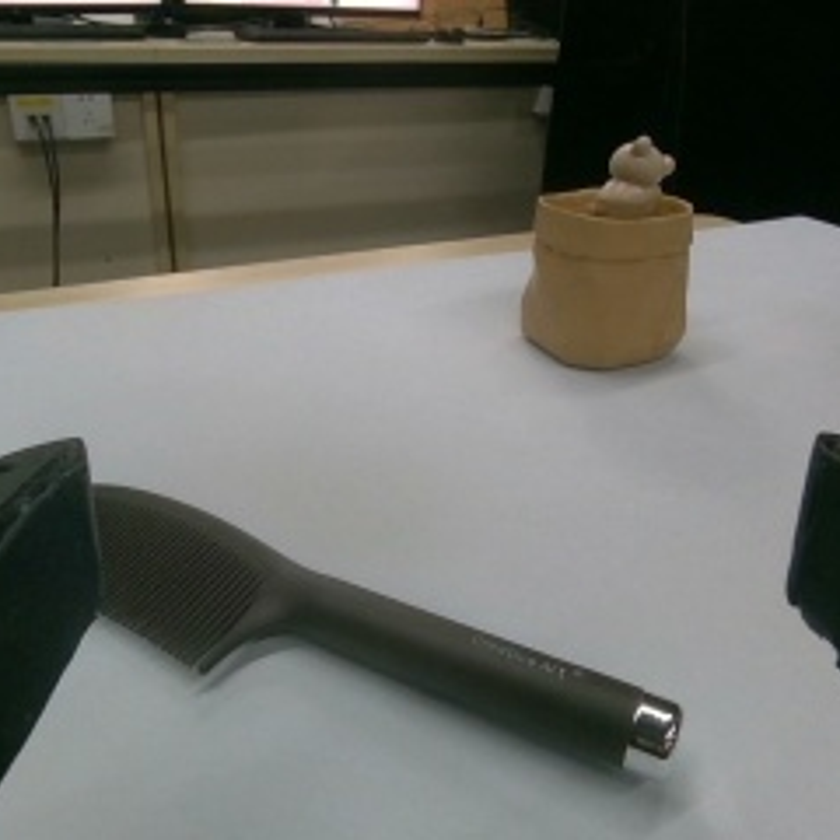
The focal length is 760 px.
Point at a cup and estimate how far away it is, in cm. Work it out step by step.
Location: (610, 274)
Endpoints: (535, 274), (685, 285)
Span in the image = sqrt((685 - 535)^2 + (285 - 274)^2) = 150 px
Real span ≈ 7.5 cm
Depth = focal length * real span / span in the image = 760 * 7.5 / 150 = 38.0 cm
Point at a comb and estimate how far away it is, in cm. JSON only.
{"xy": [362, 631], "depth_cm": 21.0}
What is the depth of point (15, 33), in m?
1.38
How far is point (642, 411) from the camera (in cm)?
35.4
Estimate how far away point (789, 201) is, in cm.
105.5
